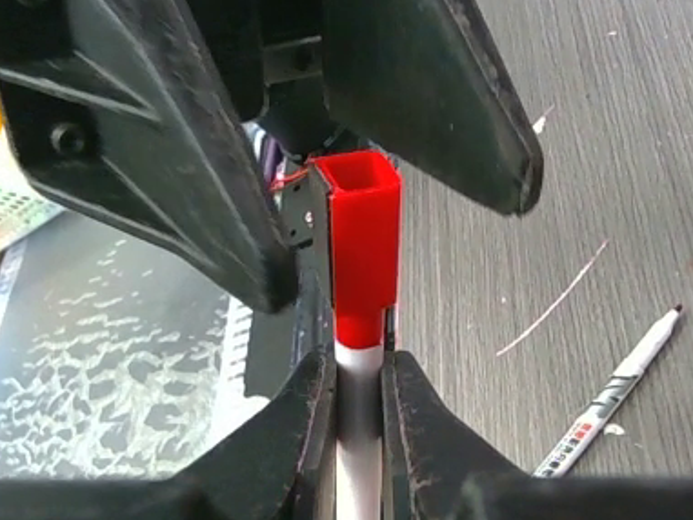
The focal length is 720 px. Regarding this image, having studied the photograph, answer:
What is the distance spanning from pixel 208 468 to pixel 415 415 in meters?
0.03

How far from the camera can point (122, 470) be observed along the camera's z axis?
19.58 inches

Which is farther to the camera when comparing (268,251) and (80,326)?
(80,326)

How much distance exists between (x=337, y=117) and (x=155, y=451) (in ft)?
1.22

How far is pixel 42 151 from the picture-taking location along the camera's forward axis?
149 millimetres

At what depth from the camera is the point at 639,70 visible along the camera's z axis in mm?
393

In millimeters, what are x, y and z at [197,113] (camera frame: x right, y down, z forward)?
(-22, -22, 108)

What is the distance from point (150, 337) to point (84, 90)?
444 millimetres

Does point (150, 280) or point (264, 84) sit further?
point (150, 280)

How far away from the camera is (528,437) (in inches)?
12.97

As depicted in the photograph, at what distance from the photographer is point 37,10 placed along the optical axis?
0.14 meters

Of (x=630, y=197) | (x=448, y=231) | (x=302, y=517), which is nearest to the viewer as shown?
(x=302, y=517)

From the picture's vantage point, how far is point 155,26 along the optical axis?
4.36 inches

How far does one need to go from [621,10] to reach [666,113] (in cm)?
9.1

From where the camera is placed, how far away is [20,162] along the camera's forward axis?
5.81 inches

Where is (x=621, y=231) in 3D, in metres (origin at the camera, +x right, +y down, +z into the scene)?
(0.137, -0.014, 0.352)

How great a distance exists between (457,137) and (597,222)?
250mm

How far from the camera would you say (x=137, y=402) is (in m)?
0.53

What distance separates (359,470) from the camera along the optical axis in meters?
0.14

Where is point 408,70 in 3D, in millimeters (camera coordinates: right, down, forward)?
(13, -38, 144)

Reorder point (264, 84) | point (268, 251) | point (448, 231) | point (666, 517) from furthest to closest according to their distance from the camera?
point (448, 231) → point (264, 84) → point (268, 251) → point (666, 517)

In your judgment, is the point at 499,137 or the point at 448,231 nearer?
the point at 499,137

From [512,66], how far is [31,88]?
36.9 cm
